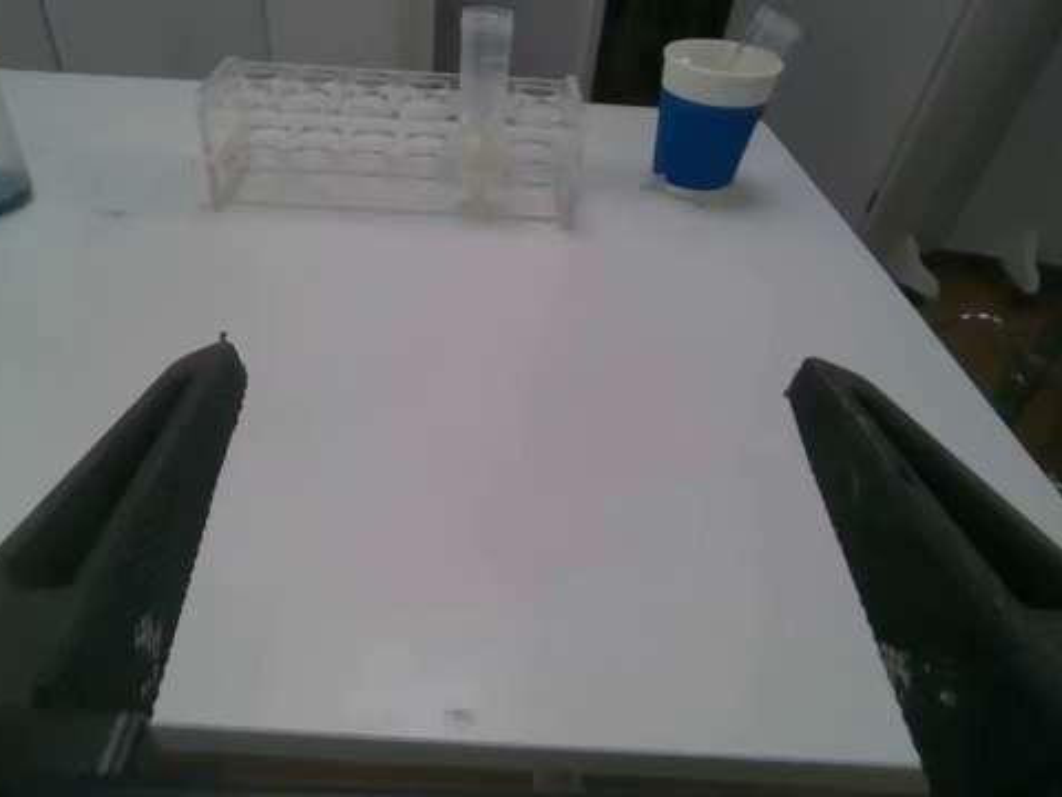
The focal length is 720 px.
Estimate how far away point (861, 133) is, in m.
1.473
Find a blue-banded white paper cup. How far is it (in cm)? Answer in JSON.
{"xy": [715, 96], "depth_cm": 46.4}
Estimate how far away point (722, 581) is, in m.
0.269
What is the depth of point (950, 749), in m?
0.077
